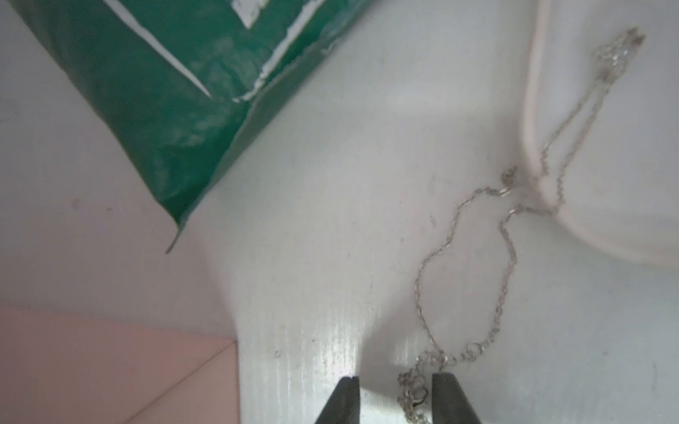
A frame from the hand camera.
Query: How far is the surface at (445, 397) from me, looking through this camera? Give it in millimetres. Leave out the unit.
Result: 77
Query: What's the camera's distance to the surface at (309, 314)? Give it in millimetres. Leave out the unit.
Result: 104
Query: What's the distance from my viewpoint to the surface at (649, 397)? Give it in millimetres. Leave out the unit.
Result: 71
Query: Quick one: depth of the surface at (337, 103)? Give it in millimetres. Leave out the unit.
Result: 94
